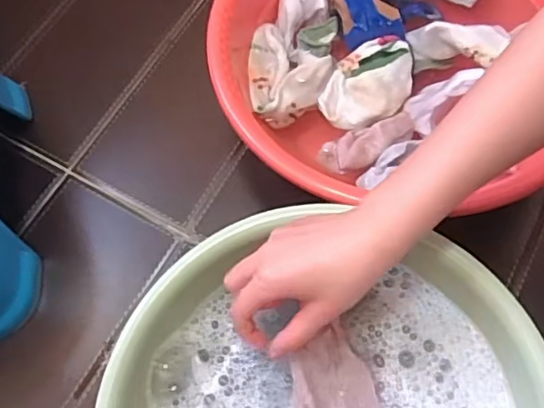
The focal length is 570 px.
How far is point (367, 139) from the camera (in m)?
0.522
